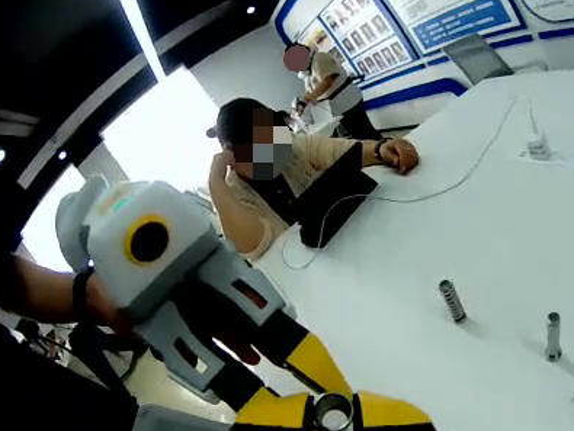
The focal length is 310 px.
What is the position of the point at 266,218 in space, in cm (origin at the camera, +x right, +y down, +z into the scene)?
(-5.8, 0.8, 86.4)

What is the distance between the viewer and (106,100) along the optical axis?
147.67 inches

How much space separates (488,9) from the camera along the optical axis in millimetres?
1461

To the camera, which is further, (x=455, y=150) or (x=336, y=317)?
(x=455, y=150)

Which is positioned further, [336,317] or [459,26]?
[459,26]

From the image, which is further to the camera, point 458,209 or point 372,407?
point 458,209

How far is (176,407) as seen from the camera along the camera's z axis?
1754 millimetres

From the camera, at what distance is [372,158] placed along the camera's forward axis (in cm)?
79.7

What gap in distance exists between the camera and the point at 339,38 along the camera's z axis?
10.658 ft

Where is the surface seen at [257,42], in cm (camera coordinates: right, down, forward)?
(-55.8, -279.3, 438.3)

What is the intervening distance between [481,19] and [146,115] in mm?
4176

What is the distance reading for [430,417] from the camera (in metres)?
0.20

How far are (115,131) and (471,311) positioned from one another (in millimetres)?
4762

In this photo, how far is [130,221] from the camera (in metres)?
0.13

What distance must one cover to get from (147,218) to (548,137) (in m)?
0.63

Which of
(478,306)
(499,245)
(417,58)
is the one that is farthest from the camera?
(417,58)

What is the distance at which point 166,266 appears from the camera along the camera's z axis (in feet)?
0.51

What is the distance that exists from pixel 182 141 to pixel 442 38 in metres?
3.52

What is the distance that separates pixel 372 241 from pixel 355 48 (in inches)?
132.42

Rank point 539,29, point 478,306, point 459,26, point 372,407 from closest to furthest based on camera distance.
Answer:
point 372,407
point 478,306
point 539,29
point 459,26

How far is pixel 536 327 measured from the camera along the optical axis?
0.20 m

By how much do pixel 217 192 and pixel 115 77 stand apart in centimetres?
332.2

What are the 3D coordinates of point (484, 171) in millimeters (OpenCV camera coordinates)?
(345, -88, 459)
